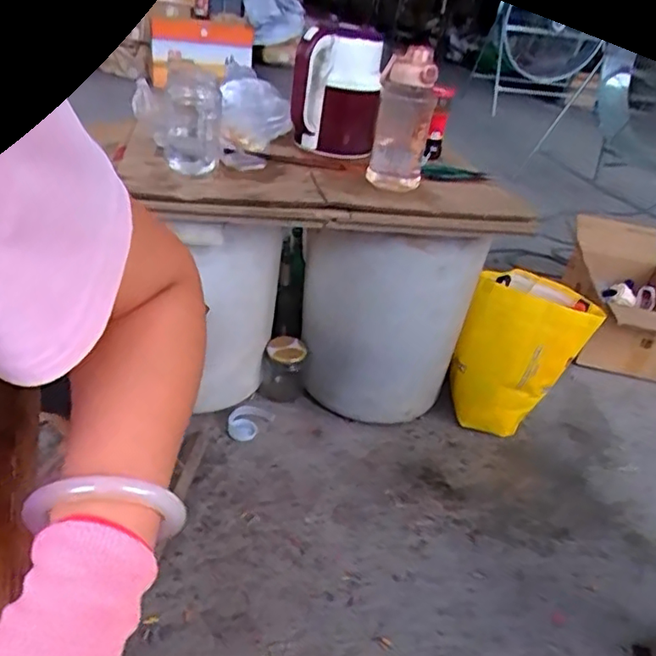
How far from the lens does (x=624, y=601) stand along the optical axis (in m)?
0.954

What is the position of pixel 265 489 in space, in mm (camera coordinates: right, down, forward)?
(-116, 300, 1108)

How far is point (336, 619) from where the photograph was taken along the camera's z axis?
35.00 inches

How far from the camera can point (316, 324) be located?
4.110ft

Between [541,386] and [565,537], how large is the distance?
0.342m

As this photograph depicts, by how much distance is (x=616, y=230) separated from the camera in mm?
1794

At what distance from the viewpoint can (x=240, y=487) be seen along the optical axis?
1094 mm

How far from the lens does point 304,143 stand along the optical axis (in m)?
1.198

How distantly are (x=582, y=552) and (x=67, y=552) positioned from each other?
40.50 inches

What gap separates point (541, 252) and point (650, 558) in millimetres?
1501

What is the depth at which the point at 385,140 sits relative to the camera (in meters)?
1.085

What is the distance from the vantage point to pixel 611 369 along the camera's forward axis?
1591 millimetres

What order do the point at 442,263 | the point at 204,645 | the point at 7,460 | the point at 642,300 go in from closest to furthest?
the point at 7,460
the point at 204,645
the point at 442,263
the point at 642,300

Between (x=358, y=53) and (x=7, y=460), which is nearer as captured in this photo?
(x=7, y=460)

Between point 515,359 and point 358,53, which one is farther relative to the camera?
point 515,359

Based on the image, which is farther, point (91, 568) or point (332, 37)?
point (332, 37)

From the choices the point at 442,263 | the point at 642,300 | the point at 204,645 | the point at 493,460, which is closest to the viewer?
the point at 204,645

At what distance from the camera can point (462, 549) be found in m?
1.027

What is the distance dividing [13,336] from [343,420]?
1.087m

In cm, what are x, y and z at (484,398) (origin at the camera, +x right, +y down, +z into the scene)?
(34.0, 15.4, 129.7)

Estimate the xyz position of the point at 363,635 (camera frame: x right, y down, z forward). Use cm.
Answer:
(5.1, 44.9, 87.3)

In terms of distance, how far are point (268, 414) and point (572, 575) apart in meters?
0.633

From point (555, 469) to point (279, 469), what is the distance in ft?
1.873
